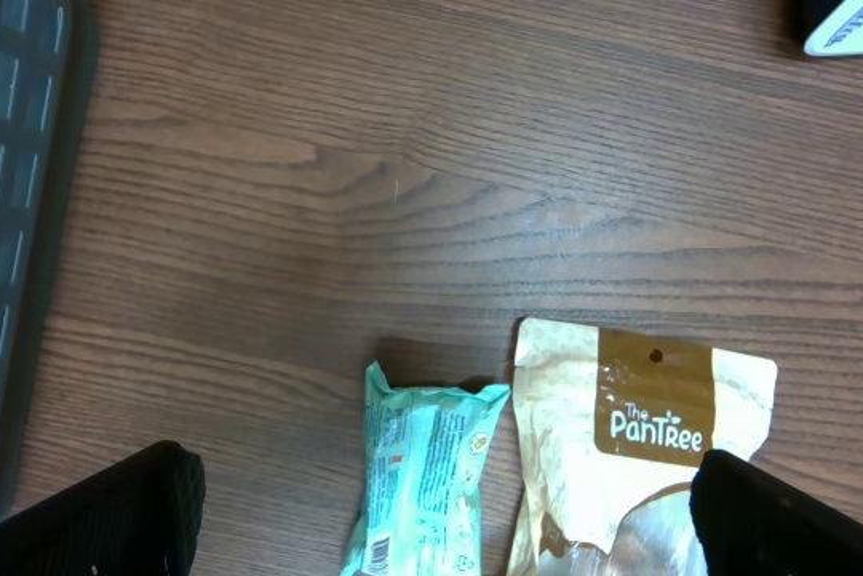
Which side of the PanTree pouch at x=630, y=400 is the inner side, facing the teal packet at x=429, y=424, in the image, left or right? Left
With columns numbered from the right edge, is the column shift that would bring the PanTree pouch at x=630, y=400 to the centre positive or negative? Positive
